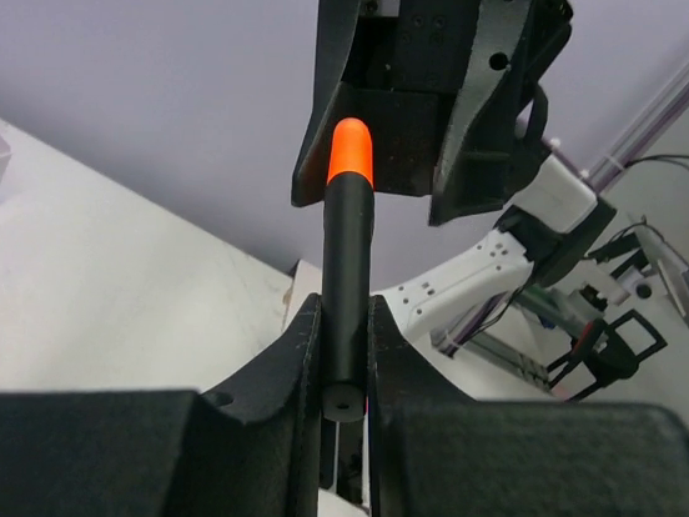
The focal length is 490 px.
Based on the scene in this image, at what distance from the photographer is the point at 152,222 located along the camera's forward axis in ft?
2.263

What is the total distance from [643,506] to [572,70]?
28.43 inches

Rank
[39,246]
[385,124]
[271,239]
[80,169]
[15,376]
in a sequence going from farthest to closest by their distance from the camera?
1. [271,239]
2. [80,169]
3. [39,246]
4. [15,376]
5. [385,124]

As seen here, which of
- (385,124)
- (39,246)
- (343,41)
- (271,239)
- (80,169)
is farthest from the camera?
(271,239)

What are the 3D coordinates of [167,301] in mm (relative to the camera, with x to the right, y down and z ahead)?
(-209, 51, 589)

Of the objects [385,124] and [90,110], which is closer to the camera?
[385,124]

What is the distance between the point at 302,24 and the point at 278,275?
0.363 meters

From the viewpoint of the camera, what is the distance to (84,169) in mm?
696

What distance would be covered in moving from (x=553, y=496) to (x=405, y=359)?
0.061m

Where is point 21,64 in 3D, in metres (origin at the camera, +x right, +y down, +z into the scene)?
(-0.444, -0.268, 0.683)

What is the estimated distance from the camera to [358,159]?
16.2cm

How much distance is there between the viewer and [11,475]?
0.112 feet

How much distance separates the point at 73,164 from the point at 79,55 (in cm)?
14.8

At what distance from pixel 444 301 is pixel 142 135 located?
0.510 m

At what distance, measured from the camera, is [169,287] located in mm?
609

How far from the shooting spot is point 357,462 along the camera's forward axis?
54.9cm

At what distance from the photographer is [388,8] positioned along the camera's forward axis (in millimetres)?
225

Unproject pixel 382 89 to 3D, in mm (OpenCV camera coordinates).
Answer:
(19, -85, 242)

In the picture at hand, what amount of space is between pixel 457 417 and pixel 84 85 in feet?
2.624

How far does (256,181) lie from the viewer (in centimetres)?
75.8

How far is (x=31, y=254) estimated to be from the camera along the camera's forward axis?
0.531 metres

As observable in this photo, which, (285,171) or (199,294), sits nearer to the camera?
(199,294)

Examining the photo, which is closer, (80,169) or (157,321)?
(157,321)
